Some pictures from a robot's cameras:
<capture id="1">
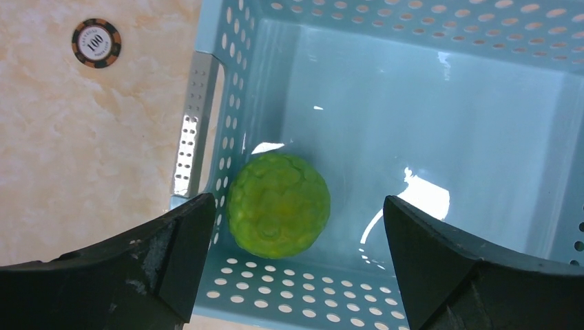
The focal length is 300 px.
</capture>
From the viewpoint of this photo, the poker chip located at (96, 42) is 9.5 in away.
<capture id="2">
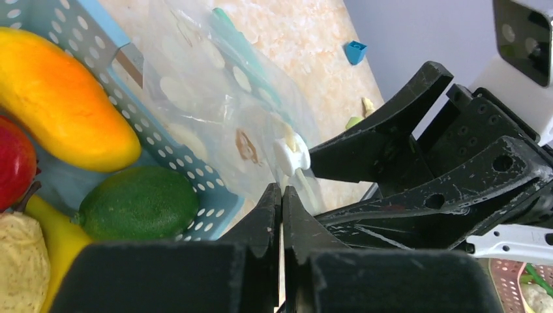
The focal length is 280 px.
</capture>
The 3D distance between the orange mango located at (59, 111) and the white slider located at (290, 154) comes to 6.3 in.
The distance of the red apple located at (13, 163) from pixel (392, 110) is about 9.1 in.
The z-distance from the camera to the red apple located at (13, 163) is 6.3 in.
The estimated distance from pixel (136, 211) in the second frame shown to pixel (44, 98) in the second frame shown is 3.6 in.
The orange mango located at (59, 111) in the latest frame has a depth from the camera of 7.2 in.
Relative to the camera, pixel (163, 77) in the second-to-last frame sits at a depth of 9.6 in.
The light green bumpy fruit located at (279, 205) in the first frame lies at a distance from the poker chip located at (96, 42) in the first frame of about 8.1 in.
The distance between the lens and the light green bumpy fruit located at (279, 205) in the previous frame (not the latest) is 7.3 in.
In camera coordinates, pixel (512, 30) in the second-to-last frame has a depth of 7.7 in.
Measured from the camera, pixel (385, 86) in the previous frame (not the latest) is 9.5 in away.
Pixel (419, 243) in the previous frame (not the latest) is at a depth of 4.1 in.
